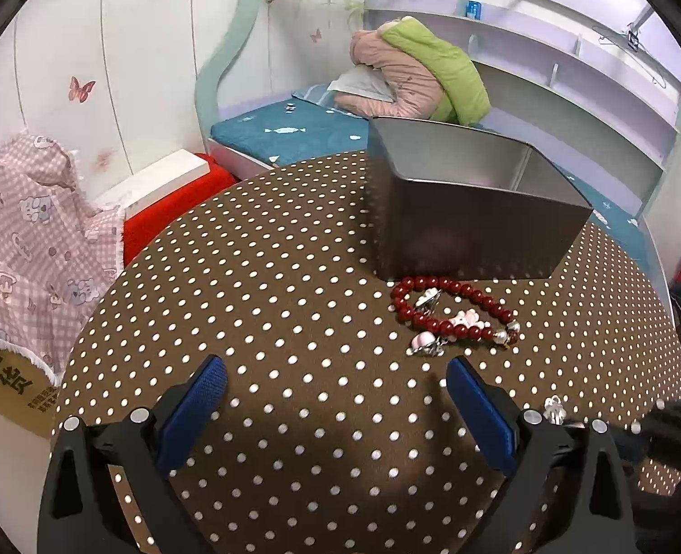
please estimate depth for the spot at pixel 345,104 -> That's 113.5 cm.
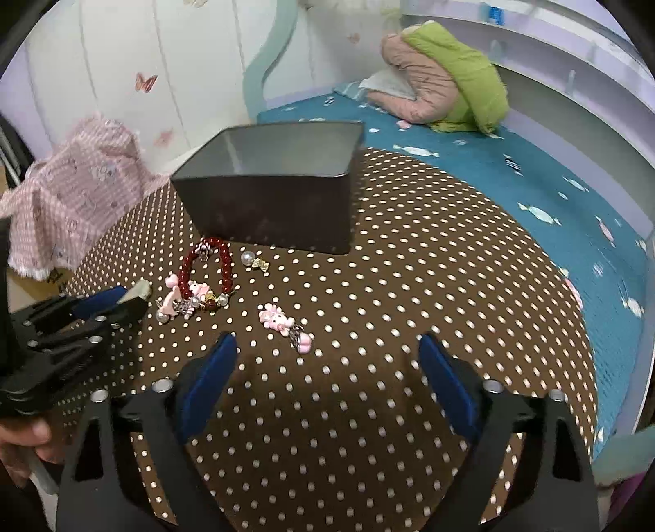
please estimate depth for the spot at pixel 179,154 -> That's 113.4 cm.
